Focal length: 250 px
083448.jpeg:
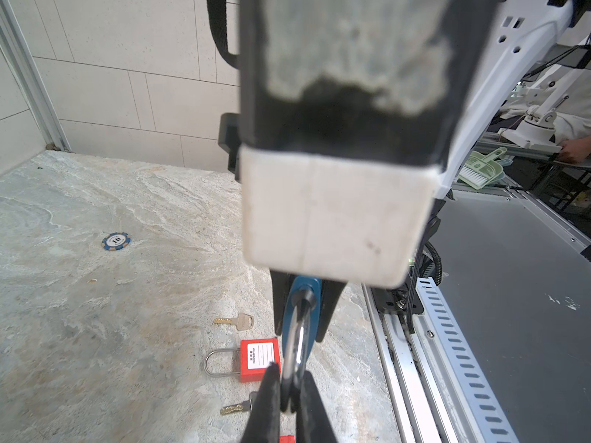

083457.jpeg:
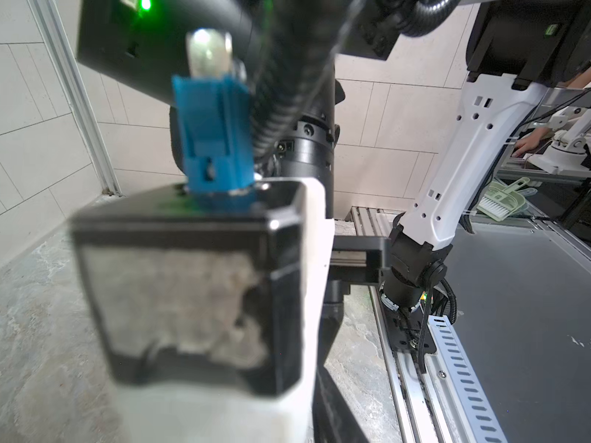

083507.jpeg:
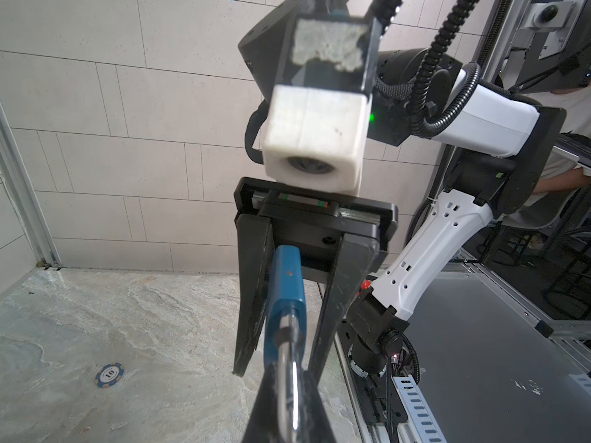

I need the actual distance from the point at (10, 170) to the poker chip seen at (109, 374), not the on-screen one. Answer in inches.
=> 19 inches.
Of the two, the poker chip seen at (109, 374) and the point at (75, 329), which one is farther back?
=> The point at (75, 329).
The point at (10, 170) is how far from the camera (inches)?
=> 20 inches.
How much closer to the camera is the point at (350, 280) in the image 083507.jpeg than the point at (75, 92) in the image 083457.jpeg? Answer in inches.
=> 18 inches.
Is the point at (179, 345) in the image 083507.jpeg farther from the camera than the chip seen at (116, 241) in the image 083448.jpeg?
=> Yes.
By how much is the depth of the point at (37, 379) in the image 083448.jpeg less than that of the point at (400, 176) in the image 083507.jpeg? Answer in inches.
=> 18 inches.
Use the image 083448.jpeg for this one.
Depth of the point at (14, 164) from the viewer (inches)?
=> 21 inches.
